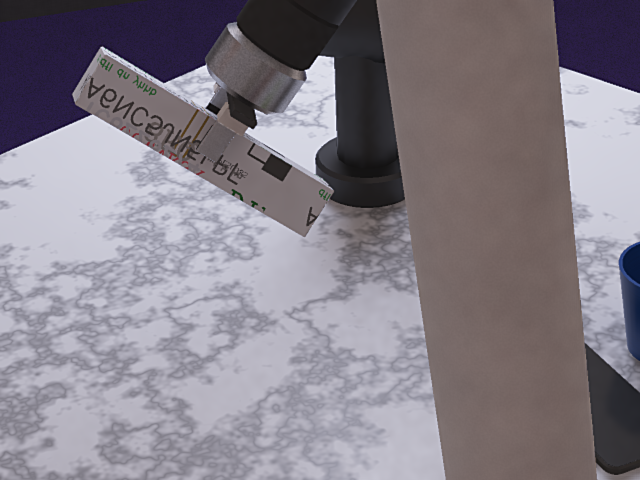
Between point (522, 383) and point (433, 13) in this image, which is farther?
point (522, 383)

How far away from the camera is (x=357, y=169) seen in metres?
1.444

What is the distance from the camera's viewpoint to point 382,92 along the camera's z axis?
4.603 feet

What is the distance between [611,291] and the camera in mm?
1304

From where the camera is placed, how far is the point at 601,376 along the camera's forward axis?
3.885 feet

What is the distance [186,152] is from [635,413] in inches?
16.49

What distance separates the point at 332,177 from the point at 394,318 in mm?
216

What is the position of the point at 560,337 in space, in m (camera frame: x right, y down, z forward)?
(0.100, 0.041, 0.594)

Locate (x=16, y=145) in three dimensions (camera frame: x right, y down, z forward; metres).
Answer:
(-0.770, -0.240, 3.614)

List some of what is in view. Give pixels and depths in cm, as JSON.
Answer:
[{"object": "box", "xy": [185, 131], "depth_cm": 102.8}]

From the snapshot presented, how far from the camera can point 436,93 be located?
0.547m

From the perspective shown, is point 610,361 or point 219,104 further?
point 610,361

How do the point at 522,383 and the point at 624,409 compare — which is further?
the point at 624,409

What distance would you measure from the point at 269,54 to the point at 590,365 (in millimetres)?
405

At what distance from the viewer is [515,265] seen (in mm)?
572

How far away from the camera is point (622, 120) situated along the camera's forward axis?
159.0 cm

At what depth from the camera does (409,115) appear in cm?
56.2

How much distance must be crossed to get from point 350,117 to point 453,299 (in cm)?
84.7
